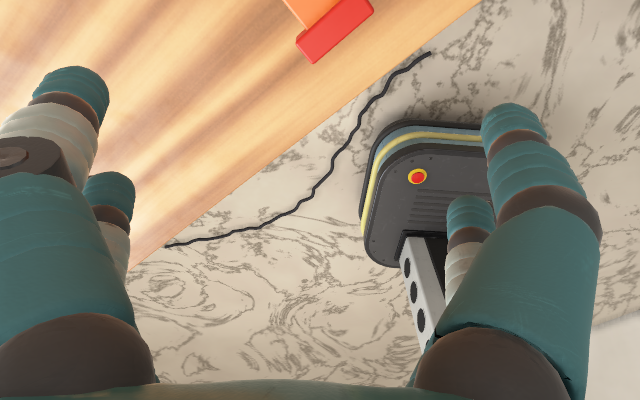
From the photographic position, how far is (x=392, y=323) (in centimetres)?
177.4

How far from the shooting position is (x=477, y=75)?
103.1 centimetres

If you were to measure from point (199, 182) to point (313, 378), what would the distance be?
2.05 metres

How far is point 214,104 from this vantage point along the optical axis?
0.965 feet

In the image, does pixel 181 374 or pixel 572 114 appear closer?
pixel 572 114

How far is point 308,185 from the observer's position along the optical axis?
125.8 centimetres

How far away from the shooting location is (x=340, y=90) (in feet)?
0.95

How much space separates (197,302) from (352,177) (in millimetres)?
946

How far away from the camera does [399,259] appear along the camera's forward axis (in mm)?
1105

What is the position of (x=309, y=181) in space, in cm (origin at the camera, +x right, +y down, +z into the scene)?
(-3.6, -6.3, 124.8)

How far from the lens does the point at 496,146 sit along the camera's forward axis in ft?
0.33

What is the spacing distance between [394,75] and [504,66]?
1.003 feet

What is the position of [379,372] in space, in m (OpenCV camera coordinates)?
(0.336, 0.973, 2.070)

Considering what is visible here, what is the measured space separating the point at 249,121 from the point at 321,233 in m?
1.11

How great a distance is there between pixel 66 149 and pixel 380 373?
7.440 feet

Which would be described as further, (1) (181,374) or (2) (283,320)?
(1) (181,374)

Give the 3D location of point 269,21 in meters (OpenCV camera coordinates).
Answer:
(-0.035, -0.125, 0.257)

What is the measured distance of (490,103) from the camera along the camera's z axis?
1.08 meters

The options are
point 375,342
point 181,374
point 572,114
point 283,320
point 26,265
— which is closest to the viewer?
point 26,265

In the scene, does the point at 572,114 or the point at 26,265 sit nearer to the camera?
the point at 26,265

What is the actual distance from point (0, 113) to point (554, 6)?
1.14m

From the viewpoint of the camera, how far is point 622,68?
3.360 ft

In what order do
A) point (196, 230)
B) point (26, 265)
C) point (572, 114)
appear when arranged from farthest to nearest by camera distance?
point (196, 230) > point (572, 114) > point (26, 265)
